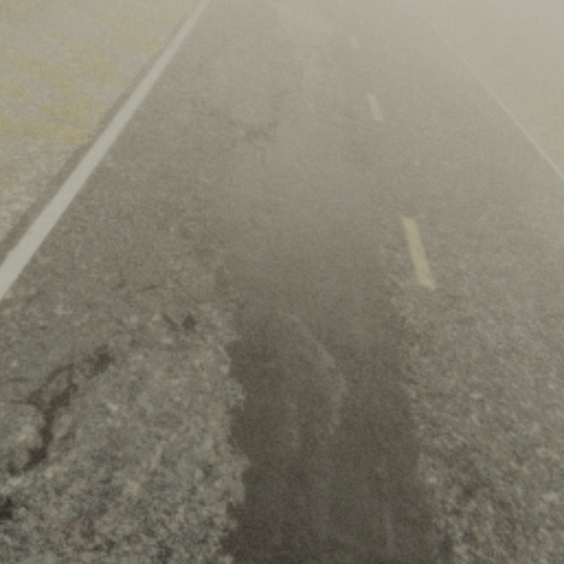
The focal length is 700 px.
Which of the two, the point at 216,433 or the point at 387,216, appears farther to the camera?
the point at 387,216

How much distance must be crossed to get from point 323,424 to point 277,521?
91 centimetres

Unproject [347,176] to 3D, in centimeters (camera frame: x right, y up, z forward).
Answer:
(84, 139, 888)

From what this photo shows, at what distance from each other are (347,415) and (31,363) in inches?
86.1

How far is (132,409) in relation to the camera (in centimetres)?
464

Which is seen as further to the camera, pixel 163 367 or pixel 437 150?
pixel 437 150

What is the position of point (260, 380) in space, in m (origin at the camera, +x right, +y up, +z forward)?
(-0.16, -0.66, 5.20)

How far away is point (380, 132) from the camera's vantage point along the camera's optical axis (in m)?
10.8

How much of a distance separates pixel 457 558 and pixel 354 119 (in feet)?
25.4

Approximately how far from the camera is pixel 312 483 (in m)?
4.58

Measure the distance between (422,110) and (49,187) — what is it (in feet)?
26.5

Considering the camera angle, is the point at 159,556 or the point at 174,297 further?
the point at 174,297

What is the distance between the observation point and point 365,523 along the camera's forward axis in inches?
176

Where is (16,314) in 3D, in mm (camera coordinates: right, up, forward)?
(-1882, -199, 5052)

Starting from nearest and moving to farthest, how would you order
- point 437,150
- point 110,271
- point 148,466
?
point 148,466 < point 110,271 < point 437,150

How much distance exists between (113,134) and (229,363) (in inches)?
153

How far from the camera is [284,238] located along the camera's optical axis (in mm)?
7036

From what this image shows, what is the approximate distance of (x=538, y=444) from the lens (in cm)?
564

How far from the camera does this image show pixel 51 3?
11921 mm

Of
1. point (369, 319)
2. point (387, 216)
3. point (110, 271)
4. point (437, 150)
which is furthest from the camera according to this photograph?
point (437, 150)

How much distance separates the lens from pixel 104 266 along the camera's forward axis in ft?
19.0

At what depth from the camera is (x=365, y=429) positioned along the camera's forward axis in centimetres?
513

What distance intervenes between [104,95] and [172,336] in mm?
5092
